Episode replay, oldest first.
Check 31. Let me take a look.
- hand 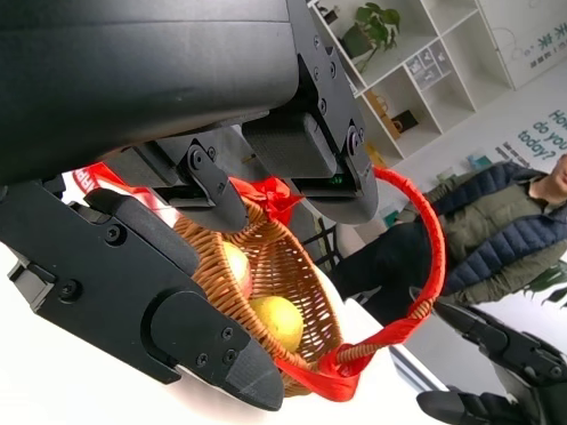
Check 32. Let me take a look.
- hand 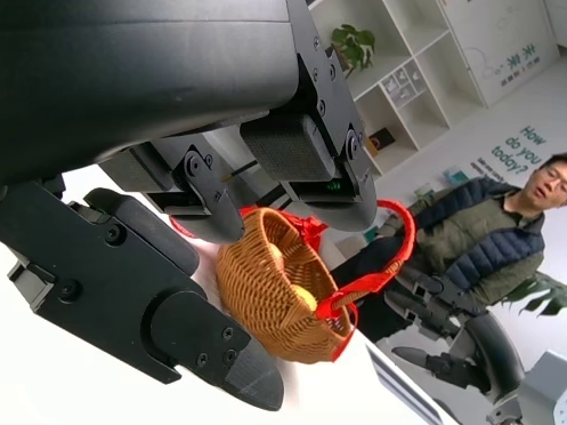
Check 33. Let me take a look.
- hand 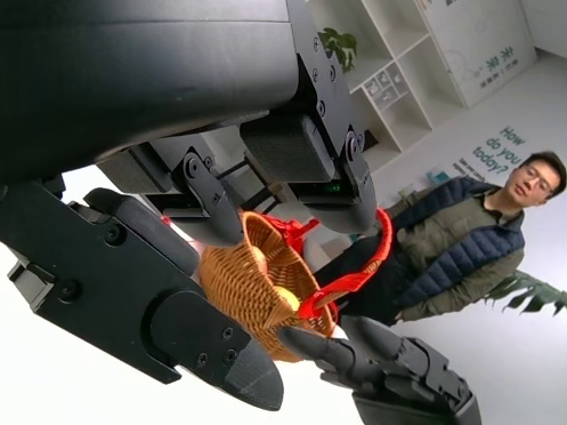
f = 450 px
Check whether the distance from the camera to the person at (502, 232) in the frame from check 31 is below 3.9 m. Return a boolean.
true
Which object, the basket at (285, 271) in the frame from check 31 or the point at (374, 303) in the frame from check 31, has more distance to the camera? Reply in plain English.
The point at (374, 303) in the frame from check 31 is further.
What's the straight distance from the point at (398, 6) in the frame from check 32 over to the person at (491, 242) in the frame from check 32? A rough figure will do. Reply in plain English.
My estimate is 2.5 m.
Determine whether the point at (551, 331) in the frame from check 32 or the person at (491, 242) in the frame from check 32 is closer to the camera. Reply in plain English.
I'd say the person at (491, 242) in the frame from check 32.
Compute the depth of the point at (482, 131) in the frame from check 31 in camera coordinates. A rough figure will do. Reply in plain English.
3.8 m from the camera.
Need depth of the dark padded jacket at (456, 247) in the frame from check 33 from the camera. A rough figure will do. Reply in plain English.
Approximately 2.0 m.
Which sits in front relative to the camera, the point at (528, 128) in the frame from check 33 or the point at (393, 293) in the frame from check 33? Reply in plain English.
The point at (393, 293) in the frame from check 33 is the nearer one.
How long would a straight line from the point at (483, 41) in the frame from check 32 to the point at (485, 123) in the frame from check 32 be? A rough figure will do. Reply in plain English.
0.7 m or so.
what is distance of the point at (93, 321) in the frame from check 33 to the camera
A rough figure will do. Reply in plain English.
The camera is 0.1 m from the point at (93, 321) in the frame from check 33.
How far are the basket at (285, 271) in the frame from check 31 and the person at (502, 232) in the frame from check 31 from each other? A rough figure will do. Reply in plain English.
They're about 1.7 m apart.
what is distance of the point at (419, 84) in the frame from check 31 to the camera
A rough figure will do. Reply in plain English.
The depth is 4.0 m.
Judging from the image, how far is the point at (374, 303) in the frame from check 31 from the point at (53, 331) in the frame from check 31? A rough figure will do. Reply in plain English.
I get 2.0 m.
